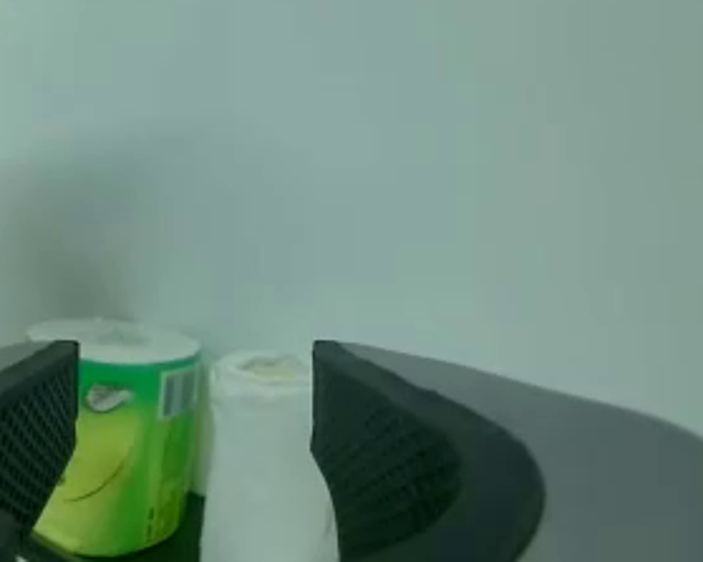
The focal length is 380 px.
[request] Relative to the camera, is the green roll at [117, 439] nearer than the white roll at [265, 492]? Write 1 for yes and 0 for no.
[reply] 1
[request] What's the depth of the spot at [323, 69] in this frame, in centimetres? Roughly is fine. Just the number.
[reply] 21
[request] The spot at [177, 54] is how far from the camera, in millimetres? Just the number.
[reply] 212
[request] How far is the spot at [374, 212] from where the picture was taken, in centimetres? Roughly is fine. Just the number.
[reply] 21
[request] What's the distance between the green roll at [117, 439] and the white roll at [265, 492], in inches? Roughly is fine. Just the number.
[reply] 4
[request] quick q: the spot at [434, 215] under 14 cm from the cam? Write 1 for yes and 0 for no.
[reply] 0
